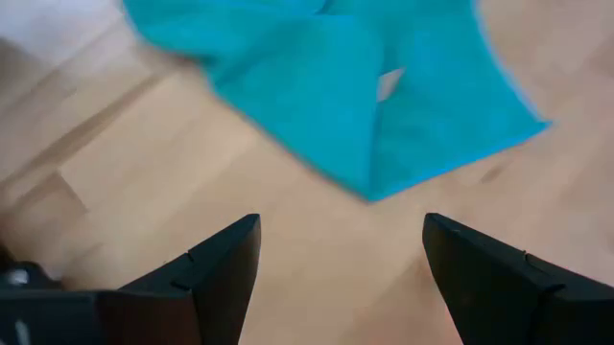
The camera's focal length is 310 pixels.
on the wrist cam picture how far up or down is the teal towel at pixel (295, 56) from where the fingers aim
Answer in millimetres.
61 mm up
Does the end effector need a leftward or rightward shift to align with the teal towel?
left
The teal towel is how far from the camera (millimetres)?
250 mm
